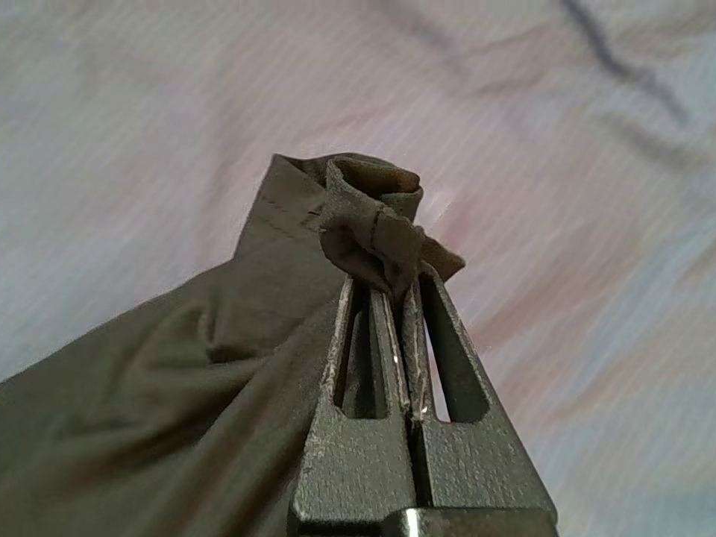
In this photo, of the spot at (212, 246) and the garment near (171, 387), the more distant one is the spot at (212, 246).
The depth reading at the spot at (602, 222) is twenty-nine centimetres.
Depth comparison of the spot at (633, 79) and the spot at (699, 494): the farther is the spot at (633, 79).
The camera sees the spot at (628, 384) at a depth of twenty-eight centimetres.
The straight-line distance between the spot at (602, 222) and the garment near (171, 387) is twenty-six centimetres.
